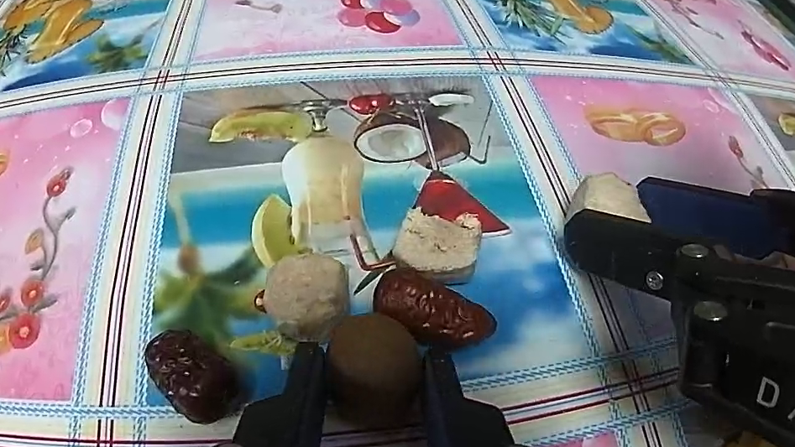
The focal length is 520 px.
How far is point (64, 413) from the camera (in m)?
0.114
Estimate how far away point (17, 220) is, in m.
0.152
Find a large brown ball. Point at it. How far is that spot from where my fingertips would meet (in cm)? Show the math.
Where the fingertips would meet: at (373, 361), depth ≈ 13.1 cm
Large brown ball: at (372, 353), depth ≈ 11.3 cm
Forward = object depth - fingertip depth = 11.3 - 13.1 = -1.8 cm
Right of the fingertips ≈ 0.0 cm
Down from the fingertips ≈ -0.7 cm
Total distance = √(forward² + right² + down²) = √((-1.8)² + 0.0² + (-0.7)²) = 1.9 cm
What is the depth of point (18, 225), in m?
0.150
